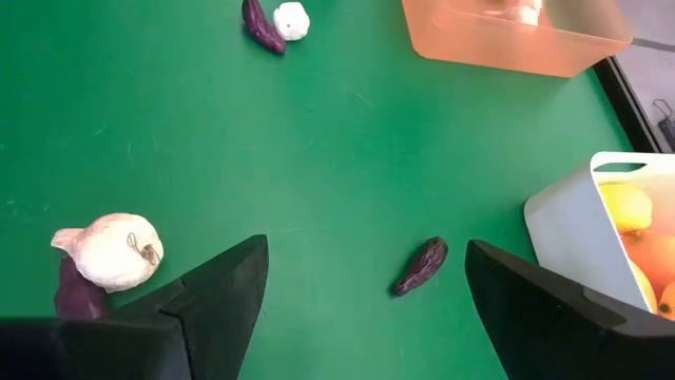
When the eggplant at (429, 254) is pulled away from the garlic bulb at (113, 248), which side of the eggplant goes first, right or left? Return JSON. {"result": "right"}
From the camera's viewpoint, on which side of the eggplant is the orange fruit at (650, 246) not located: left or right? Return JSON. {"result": "left"}
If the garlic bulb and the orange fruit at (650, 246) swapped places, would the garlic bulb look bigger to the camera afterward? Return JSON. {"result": "no"}
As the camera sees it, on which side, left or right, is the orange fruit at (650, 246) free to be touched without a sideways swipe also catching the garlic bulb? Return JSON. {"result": "right"}
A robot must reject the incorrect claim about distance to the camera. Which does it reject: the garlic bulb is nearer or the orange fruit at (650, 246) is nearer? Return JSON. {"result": "the orange fruit is nearer"}
